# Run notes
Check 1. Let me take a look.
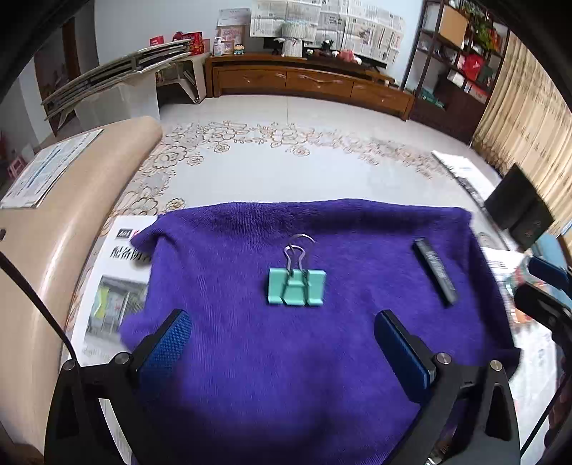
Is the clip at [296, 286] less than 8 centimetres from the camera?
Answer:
No
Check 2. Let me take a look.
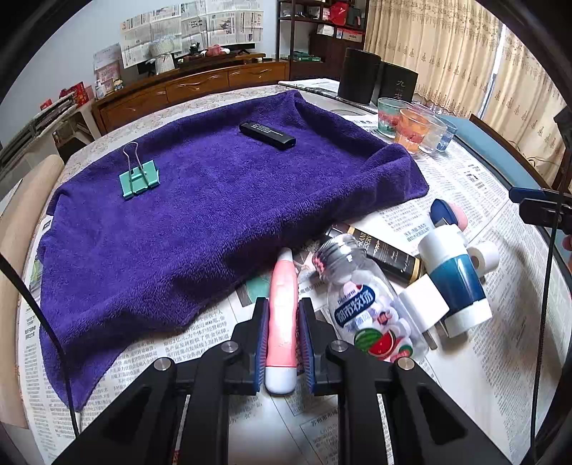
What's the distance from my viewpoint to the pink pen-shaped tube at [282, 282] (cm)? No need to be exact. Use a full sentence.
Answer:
The pink pen-shaped tube at [282, 282] has a depth from the camera of 12 centimetres.
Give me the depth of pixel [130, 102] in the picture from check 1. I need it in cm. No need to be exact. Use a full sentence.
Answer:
The camera sees pixel [130, 102] in the picture from check 1 at a depth of 78 centimetres.
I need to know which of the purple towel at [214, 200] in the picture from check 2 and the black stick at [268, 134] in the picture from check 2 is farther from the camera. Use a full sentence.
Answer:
Between the purple towel at [214, 200] in the picture from check 2 and the black stick at [268, 134] in the picture from check 2, the greater distance from the camera belongs to the black stick.
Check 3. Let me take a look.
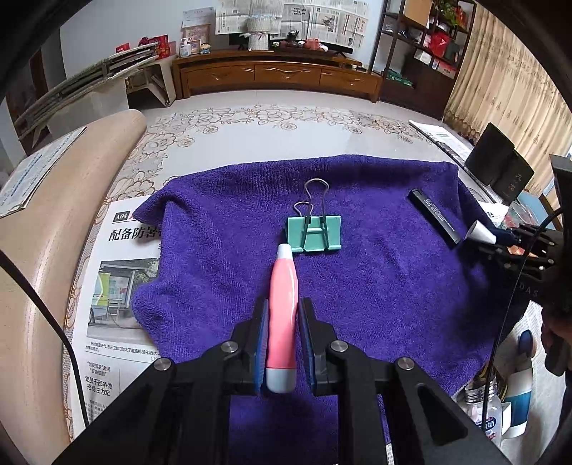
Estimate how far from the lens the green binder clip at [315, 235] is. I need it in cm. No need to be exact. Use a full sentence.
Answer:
The range from the camera to the green binder clip at [315, 235] is 16 centimetres.
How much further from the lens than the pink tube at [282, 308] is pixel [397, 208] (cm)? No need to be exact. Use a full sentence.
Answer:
The camera's distance to pixel [397, 208] is greater than its distance to the pink tube at [282, 308] by 9 centimetres.
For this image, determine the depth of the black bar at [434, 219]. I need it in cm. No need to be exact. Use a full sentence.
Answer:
Measured from the camera, the black bar at [434, 219] is 19 centimetres away.
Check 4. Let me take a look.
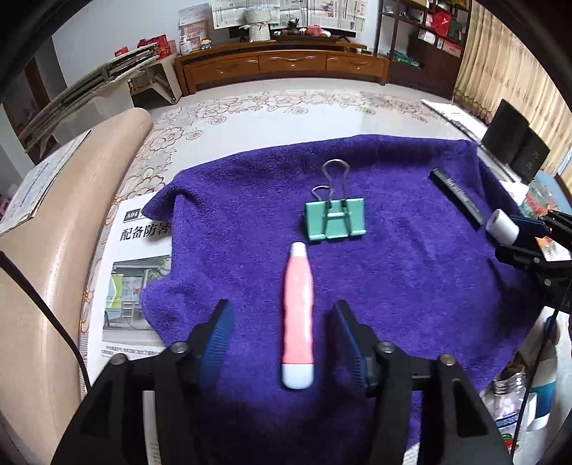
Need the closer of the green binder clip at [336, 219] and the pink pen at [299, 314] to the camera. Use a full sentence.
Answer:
In this photo, of the green binder clip at [336, 219] and the pink pen at [299, 314], the one closer to the camera is the pink pen.
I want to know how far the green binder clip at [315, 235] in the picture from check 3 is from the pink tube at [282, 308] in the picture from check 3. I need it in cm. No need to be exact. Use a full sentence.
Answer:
Measured point to point, the green binder clip at [315, 235] in the picture from check 3 and the pink tube at [282, 308] in the picture from check 3 are 7 centimetres apart.
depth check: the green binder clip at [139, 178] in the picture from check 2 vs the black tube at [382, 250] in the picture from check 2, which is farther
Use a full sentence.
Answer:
Comparing the black tube at [382, 250] in the picture from check 2 and the green binder clip at [139, 178] in the picture from check 2, the more distant object is the green binder clip.
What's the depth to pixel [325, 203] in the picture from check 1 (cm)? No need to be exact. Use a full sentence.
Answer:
Along the camera's viewing axis, pixel [325, 203] in the picture from check 1 is 18 centimetres out.
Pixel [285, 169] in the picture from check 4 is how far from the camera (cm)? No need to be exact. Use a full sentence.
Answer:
Pixel [285, 169] in the picture from check 4 has a depth from the camera of 17 centimetres.
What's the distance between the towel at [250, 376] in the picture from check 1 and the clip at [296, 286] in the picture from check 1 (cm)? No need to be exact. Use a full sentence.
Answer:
The towel at [250, 376] in the picture from check 1 and the clip at [296, 286] in the picture from check 1 sit about 7 centimetres from each other.
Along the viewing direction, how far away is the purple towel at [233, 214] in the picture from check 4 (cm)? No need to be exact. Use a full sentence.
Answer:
The range from the camera to the purple towel at [233, 214] in the picture from check 4 is 15 centimetres.
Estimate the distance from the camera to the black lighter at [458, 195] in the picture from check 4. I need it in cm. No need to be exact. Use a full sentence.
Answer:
The depth at the black lighter at [458, 195] in the picture from check 4 is 16 centimetres.
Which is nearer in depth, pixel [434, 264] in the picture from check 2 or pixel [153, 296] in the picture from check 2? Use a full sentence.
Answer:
Checking pixel [434, 264] in the picture from check 2 against pixel [153, 296] in the picture from check 2, the one with less depth is pixel [153, 296] in the picture from check 2.
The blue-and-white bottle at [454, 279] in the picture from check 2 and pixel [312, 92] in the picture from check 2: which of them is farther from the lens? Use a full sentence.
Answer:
Of the blue-and-white bottle at [454, 279] in the picture from check 2 and pixel [312, 92] in the picture from check 2, the one farther from the camera is pixel [312, 92] in the picture from check 2.
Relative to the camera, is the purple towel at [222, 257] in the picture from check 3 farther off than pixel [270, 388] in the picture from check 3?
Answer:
Yes
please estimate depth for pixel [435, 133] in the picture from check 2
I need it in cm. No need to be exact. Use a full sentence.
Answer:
From the lens, pixel [435, 133] in the picture from check 2 is about 23 centimetres away.
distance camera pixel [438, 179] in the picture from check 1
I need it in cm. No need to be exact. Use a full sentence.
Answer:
Pixel [438, 179] in the picture from check 1 has a depth from the camera of 31 centimetres.
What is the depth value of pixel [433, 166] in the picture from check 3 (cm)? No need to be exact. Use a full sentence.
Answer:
The range from the camera to pixel [433, 166] in the picture from check 3 is 21 centimetres.
